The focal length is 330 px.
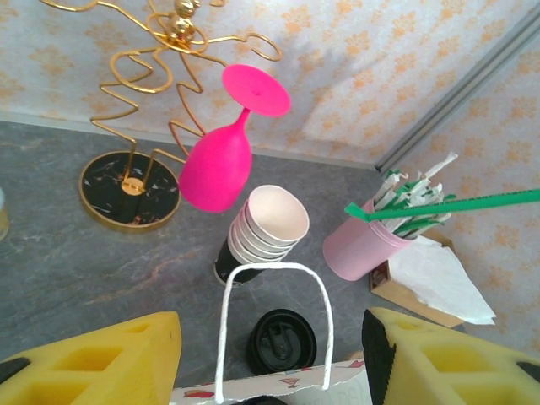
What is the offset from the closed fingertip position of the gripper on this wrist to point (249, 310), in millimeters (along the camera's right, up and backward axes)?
(-27, -136, -433)

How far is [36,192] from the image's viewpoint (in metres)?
0.484

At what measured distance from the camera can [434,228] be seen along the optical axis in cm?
87.2

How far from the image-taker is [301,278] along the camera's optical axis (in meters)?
0.612

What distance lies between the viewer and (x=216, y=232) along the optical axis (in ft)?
1.925

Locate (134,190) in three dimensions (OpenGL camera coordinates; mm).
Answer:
(-213, 21, -538)

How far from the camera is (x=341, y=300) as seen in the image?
0.622 meters

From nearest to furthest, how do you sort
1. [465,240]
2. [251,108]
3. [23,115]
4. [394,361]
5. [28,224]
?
[394,361] < [251,108] < [28,224] < [23,115] < [465,240]

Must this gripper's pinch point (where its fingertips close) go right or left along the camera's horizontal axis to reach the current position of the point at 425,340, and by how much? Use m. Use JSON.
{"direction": "right", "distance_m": 0.033}

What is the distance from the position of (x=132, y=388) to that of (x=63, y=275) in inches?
17.56

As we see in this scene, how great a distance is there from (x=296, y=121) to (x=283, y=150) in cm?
9.1

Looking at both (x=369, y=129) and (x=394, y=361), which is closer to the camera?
(x=394, y=361)

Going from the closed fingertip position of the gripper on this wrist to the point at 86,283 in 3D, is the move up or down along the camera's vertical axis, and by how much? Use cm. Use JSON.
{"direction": "down", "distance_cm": 7.4}

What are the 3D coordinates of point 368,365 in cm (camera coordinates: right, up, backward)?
(2.8, -4.4, -8.9)

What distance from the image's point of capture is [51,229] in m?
0.464

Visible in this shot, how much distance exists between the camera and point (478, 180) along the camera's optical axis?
2.572 feet

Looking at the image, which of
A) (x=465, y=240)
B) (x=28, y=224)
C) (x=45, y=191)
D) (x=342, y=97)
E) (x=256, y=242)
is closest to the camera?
(x=256, y=242)

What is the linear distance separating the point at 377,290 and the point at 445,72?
20.69 inches

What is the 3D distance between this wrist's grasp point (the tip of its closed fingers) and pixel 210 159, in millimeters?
305

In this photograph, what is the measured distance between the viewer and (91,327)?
1.364ft

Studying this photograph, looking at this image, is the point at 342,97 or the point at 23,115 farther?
the point at 342,97

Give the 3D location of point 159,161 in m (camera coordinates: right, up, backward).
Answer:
(-0.200, 0.079, -0.625)

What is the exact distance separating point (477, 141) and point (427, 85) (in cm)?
18.0

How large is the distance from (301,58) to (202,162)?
1.215ft

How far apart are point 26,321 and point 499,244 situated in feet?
2.900

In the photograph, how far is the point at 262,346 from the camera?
444 millimetres

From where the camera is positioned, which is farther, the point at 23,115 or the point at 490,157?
the point at 490,157
